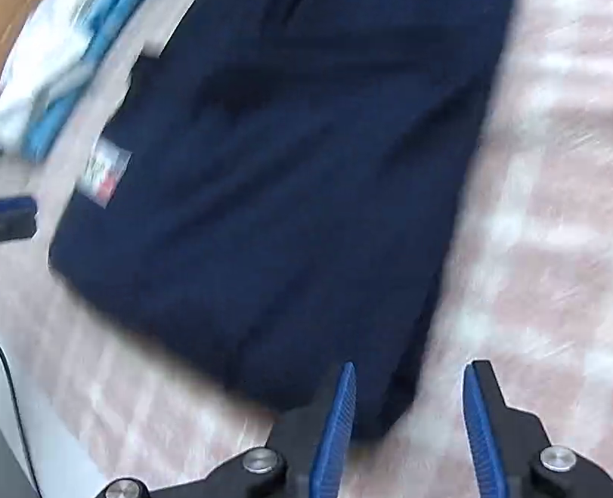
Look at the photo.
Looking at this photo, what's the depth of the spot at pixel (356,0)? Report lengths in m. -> about 0.242 m
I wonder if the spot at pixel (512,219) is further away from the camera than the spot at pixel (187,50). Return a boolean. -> false
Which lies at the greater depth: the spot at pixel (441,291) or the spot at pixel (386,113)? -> the spot at pixel (386,113)
